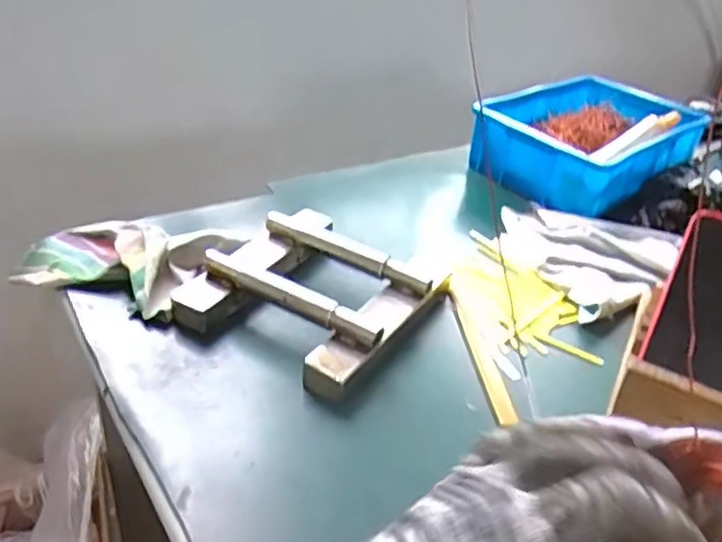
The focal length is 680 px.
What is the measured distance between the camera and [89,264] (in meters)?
0.623

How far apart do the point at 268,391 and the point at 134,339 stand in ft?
0.428

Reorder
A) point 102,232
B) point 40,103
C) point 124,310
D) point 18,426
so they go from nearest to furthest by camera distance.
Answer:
point 124,310
point 102,232
point 18,426
point 40,103

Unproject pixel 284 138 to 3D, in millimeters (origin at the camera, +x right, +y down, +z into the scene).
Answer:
(-184, -318, 1634)

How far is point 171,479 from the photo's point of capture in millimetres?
455

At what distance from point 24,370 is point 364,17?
3.013ft

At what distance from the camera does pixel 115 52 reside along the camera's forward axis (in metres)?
1.283

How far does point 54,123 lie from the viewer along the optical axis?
138.3 cm

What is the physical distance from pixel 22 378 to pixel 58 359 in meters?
0.074

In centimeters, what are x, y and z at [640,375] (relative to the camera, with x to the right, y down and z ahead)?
(20.1, 7.5, 49.0)

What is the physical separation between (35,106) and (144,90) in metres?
0.210

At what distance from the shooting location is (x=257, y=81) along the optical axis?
1.485 m

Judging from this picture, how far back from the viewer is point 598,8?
170.8 cm

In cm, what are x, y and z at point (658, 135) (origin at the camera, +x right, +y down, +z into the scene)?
(36.7, -16.7, 84.1)

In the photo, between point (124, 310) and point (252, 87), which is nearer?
point (124, 310)

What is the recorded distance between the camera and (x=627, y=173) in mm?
818

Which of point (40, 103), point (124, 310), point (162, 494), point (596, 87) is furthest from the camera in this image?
point (40, 103)

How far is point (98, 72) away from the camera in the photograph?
4.313ft

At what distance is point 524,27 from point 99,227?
4.370 ft

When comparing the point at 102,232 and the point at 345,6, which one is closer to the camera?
the point at 102,232

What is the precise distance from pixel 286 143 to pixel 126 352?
1152mm

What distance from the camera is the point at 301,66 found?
1.459 metres

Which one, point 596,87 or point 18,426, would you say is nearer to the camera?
point 596,87
